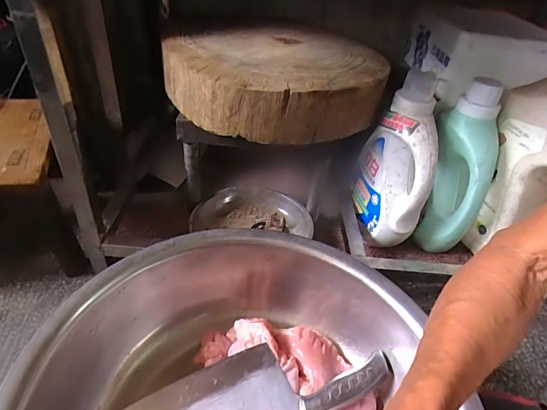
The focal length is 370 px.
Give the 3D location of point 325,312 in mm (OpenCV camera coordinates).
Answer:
(74, 152, 515)

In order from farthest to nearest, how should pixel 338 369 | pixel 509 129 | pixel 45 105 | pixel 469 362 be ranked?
pixel 509 129 > pixel 338 369 > pixel 45 105 > pixel 469 362

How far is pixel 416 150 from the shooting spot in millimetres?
544

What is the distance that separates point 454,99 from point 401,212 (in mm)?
262

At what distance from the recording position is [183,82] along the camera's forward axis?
54.7 centimetres

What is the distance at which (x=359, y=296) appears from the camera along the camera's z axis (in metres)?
0.480

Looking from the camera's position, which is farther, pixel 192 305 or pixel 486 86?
pixel 486 86

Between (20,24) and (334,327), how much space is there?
0.498m

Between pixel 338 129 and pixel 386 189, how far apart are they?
13.2cm

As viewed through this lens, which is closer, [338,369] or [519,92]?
[338,369]

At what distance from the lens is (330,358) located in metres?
0.471

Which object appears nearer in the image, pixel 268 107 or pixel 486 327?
pixel 486 327

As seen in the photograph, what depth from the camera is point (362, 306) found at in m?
0.479

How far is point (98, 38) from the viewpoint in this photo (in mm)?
564

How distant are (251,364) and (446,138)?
0.464 m

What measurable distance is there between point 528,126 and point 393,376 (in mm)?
436

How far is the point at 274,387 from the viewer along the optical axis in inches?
16.77

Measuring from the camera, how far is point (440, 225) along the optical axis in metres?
0.652

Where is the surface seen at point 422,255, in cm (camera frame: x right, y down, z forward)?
(28.4, 9.5, 69.5)

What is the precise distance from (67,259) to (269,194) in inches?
14.68

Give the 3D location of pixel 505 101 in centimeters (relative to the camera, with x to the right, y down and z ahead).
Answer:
(38.9, -17.4, 61.2)

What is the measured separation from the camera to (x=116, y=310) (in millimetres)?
456

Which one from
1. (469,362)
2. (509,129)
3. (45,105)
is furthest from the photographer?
(509,129)
